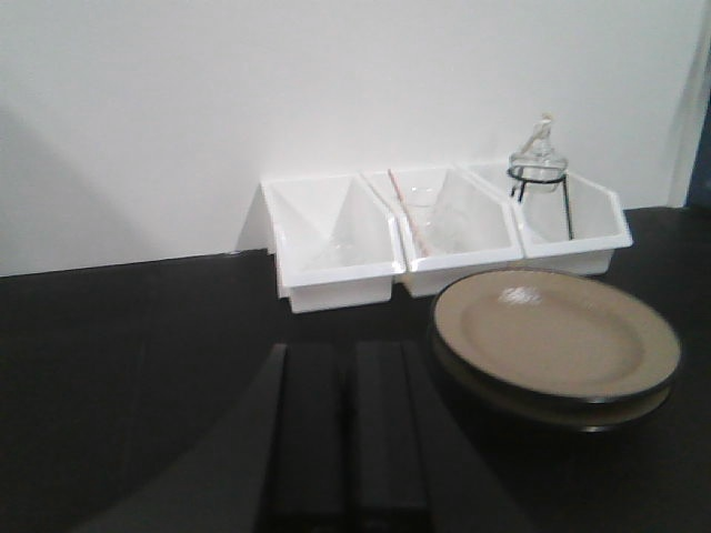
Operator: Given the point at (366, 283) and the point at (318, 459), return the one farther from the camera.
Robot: The point at (366, 283)
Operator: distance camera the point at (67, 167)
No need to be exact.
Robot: 761 mm
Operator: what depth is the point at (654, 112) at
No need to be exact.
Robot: 935 mm
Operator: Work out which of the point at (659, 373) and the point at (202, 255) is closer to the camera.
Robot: The point at (659, 373)
